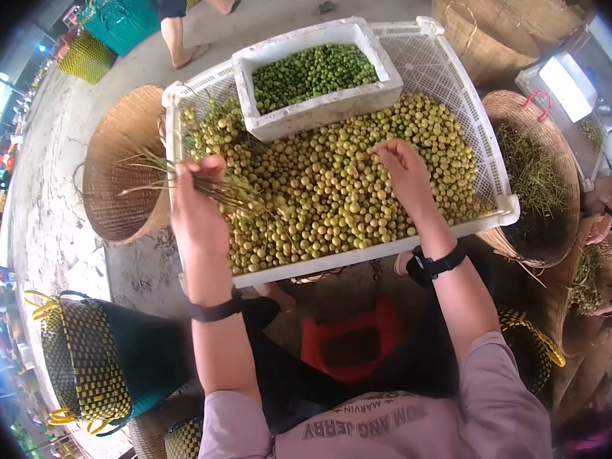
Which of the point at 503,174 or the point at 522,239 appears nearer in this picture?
the point at 503,174

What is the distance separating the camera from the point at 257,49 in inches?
16.09

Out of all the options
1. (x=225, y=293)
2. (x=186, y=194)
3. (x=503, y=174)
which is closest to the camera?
(x=186, y=194)

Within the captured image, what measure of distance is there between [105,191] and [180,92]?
0.672 m

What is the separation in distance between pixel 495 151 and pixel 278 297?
0.852 meters

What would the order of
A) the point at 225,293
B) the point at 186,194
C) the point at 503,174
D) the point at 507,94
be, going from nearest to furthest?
the point at 186,194 → the point at 225,293 → the point at 503,174 → the point at 507,94

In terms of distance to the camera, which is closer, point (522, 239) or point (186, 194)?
point (186, 194)

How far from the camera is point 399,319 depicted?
883 mm

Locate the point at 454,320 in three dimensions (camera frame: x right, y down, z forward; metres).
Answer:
(0.231, 0.142, 0.294)

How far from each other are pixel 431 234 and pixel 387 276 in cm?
64.7

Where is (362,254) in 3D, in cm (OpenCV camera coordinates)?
(11.0, 4.8, 44.7)

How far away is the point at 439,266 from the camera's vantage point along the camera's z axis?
30.3 cm

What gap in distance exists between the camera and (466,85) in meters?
0.401

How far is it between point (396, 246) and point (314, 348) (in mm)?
477

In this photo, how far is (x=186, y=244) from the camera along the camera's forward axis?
24.1 cm

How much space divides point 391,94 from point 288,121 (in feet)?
0.706

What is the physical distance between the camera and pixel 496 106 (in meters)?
0.562

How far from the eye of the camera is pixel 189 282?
0.255m

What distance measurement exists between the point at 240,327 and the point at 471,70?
1.367 metres

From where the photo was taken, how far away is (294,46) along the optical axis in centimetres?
42.9

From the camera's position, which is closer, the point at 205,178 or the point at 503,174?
the point at 205,178

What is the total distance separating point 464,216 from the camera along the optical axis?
44.1 centimetres

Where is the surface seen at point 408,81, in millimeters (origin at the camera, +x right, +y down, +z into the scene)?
(252, -379, 466)
